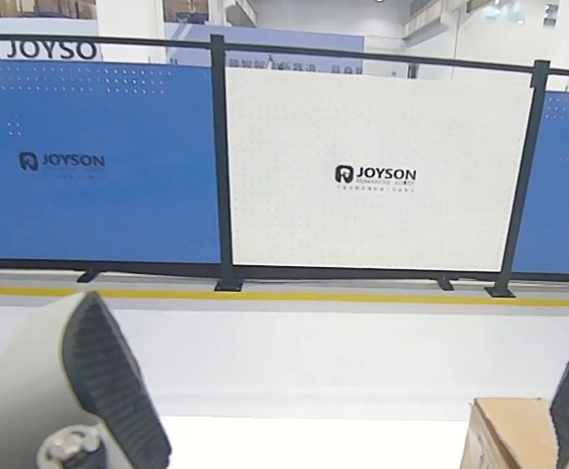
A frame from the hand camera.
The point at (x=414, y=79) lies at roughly 2.20 metres from the camera.
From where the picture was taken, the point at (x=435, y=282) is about 2.56 metres away.
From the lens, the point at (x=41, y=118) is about 2.31 metres away.
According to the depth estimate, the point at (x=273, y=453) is 0.46 metres from the camera.
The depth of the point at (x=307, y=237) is 2.45 metres.
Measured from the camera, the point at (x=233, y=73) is 2.24 metres away.
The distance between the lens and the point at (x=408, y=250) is 2.44 metres.
